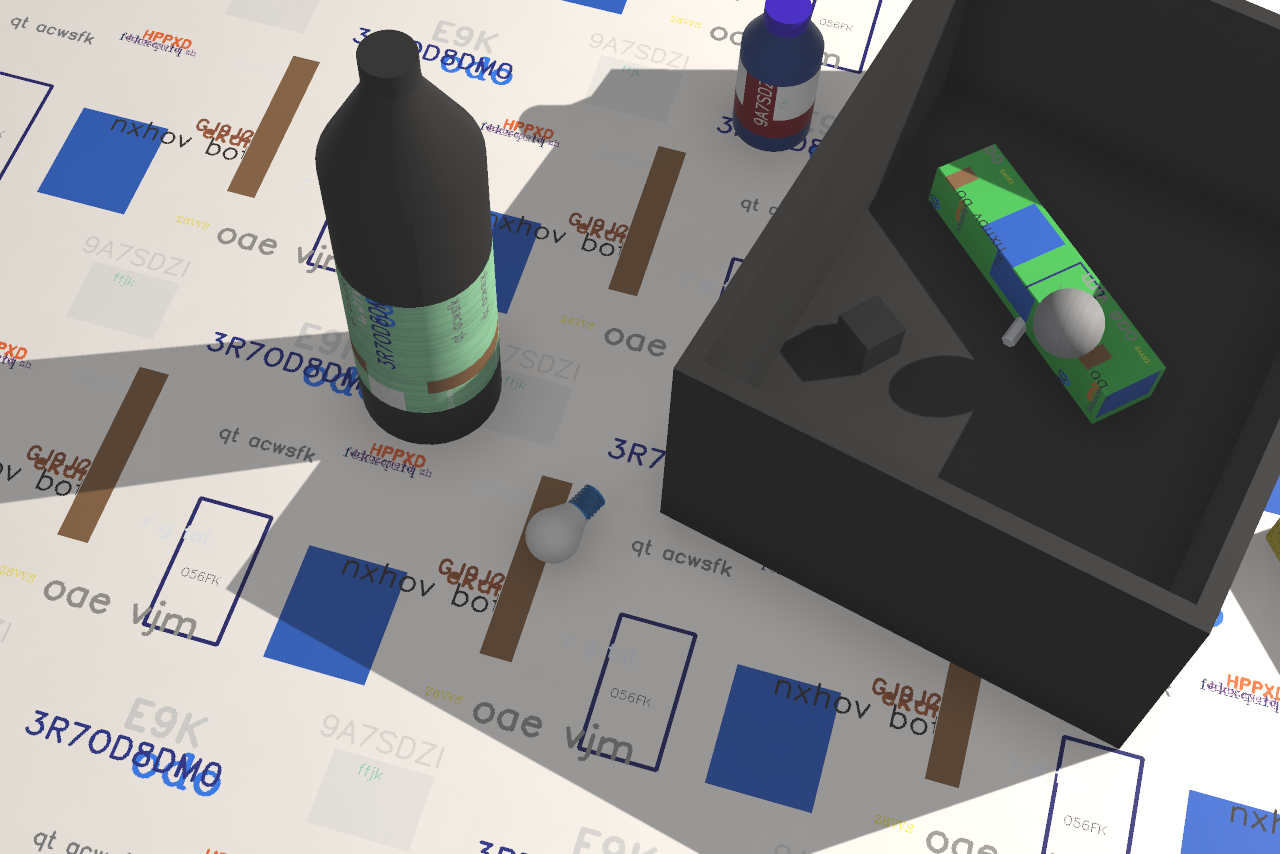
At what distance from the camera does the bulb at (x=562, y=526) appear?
Approx. 41.8 in
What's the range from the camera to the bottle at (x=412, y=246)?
Approx. 36.9 in
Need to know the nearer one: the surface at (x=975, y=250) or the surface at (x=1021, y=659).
The surface at (x=1021, y=659)
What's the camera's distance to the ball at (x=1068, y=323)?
Approx. 42.8 in
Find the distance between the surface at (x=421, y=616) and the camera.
Approx. 42.0 in
